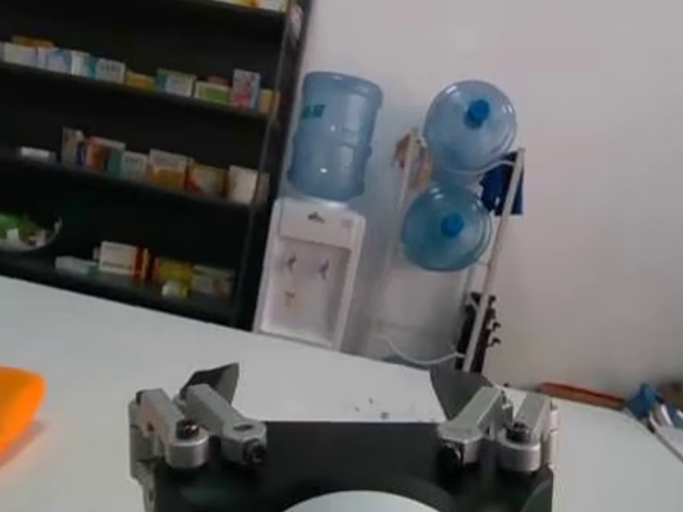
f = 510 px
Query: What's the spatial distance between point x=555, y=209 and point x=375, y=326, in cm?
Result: 79
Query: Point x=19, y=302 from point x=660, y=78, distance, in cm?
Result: 202
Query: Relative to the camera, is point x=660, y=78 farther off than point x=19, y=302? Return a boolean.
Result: true
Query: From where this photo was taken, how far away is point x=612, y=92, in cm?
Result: 180
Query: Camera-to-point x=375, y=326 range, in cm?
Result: 196
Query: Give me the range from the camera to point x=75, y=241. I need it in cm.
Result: 195
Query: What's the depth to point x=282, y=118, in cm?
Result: 181
